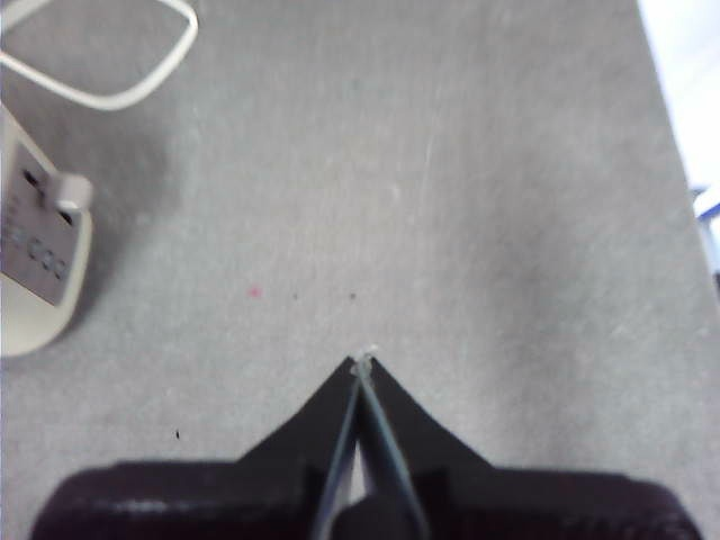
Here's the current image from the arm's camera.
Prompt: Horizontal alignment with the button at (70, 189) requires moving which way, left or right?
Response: Left.

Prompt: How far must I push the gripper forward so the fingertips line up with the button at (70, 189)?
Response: 218 mm.

